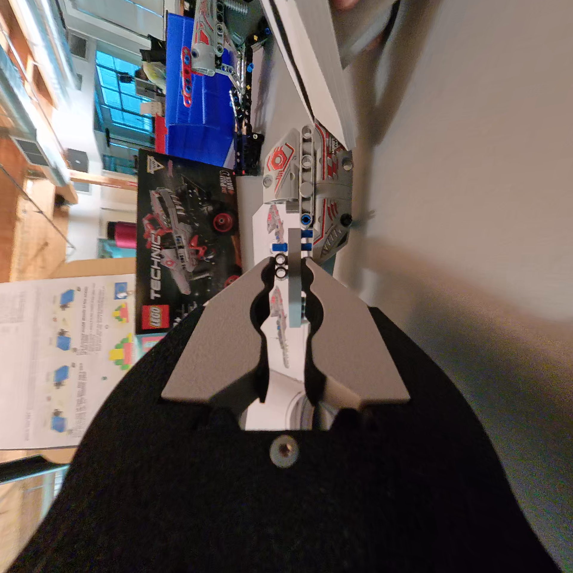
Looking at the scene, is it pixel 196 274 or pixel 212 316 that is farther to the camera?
pixel 196 274

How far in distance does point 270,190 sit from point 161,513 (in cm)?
14.0

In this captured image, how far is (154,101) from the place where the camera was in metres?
4.46

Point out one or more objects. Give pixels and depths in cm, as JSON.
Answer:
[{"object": "dark box", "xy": [186, 241], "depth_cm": 34.0}, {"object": "white sheet", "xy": [62, 356], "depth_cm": 41.6}]

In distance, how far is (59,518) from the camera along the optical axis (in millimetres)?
43

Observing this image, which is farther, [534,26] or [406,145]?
[406,145]

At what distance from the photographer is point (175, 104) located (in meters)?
0.55

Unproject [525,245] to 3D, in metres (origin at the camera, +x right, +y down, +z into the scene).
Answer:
(0.082, -0.014, 0.083)

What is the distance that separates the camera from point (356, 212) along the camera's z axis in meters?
0.15

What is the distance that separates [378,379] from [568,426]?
0.203 feet

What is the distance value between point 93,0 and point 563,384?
8.61 m

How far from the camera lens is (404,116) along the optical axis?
124 mm

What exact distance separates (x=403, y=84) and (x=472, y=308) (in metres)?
0.12

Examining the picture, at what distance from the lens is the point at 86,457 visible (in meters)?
0.05

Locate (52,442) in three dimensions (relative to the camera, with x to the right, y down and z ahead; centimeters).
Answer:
(-38.4, 25.6, 39.5)

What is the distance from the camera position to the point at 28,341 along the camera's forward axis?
423 mm

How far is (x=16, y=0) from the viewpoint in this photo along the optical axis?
3.98m

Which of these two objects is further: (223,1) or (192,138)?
(192,138)
